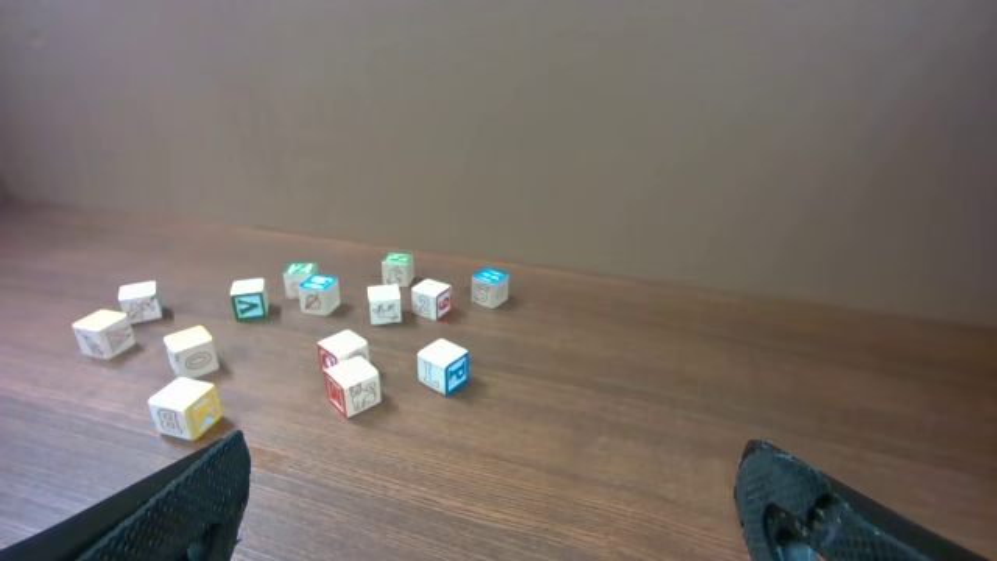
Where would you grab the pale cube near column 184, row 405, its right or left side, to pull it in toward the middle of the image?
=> right
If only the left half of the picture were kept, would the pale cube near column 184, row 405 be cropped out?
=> no
